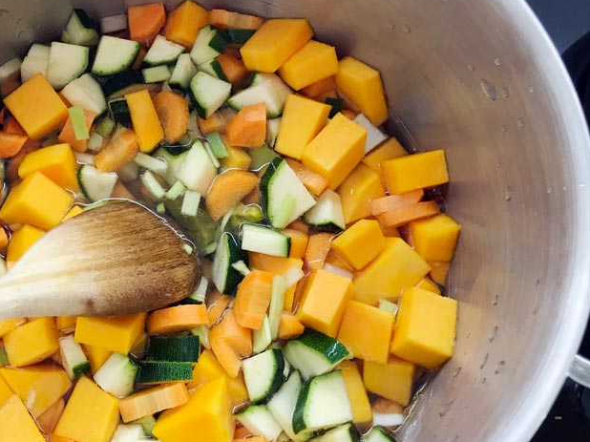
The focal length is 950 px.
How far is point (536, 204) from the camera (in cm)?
27.1
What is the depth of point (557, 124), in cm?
25.7
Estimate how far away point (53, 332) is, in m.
0.31
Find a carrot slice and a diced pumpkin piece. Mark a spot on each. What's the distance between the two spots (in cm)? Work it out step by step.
Carrot slice: pixel (153, 401), depth ≈ 30.0 cm
Diced pumpkin piece: pixel (199, 425), depth ≈ 29.0 cm
Difference in the image plane ≈ 1.5 cm
Depth difference = 30.0 - 29.0 = 1.0 cm
Distance = sqrt(difference in the image plane^2 + depth difference^2) = sqrt(1.5^2 + 1.0^2) = 1.8 cm
